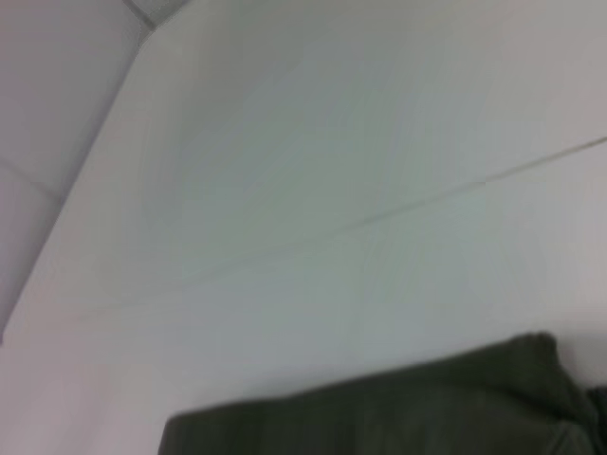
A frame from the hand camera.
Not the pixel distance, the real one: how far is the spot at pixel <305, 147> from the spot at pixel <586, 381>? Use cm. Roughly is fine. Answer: My estimate is 30 cm.
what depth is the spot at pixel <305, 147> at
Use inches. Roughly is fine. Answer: 19 in from the camera.
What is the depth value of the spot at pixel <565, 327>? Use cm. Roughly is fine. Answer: About 25 cm from the camera.
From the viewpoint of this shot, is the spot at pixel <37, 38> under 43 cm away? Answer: no
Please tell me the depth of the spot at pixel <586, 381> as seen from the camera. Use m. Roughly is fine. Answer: Close to 0.24 m.
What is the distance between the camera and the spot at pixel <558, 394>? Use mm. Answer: Close to 217 mm.
